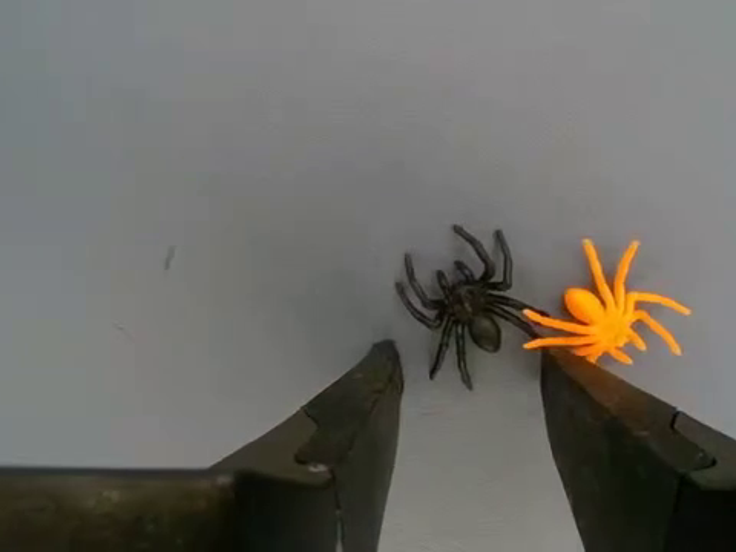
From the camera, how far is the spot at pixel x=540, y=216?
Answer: About 0.102 m.
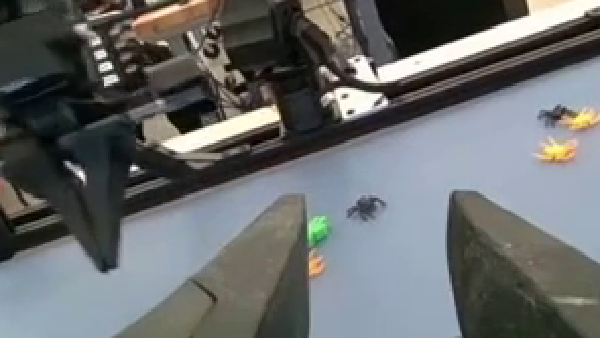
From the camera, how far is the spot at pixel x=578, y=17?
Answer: About 0.694 m.
